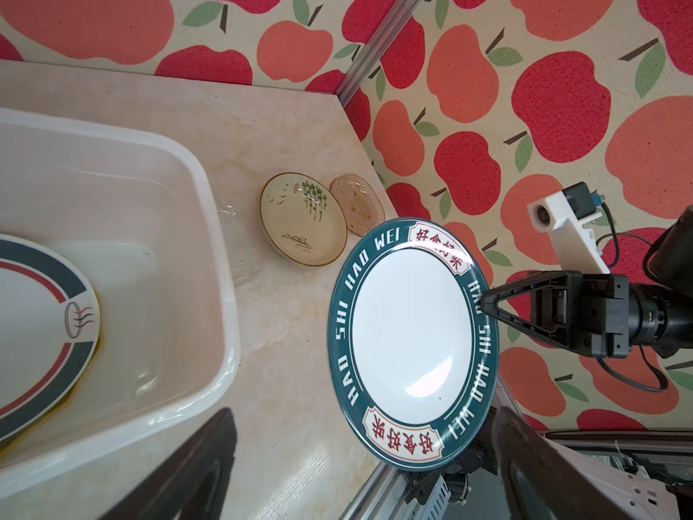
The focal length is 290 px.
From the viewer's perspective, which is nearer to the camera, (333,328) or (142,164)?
(333,328)

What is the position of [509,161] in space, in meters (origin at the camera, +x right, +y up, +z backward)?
(0.350, 0.198, -0.598)

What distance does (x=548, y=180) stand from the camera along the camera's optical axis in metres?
0.561

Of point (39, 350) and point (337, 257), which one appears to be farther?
point (337, 257)

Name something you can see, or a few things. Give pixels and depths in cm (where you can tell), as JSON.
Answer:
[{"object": "brown glass dish", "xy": [358, 205]}, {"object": "white emblem plate", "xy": [10, 324]}, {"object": "cream leaf-painted plate", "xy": [302, 218], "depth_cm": 56.3}]

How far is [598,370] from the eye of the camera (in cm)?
60.6

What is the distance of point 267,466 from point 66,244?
350 mm

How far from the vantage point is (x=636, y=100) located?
444mm

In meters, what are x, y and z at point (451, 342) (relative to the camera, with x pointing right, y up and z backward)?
(0.096, -0.070, -0.261)

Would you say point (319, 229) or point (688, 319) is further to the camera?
point (319, 229)

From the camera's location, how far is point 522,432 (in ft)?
0.253

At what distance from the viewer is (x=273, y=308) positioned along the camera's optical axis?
0.475 meters

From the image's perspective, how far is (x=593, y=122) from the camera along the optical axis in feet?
1.603

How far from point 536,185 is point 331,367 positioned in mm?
596

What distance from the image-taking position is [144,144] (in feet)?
0.883

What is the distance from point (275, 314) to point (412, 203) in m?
0.491

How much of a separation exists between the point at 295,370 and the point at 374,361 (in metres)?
0.273

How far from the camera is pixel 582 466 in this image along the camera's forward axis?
1.275ft
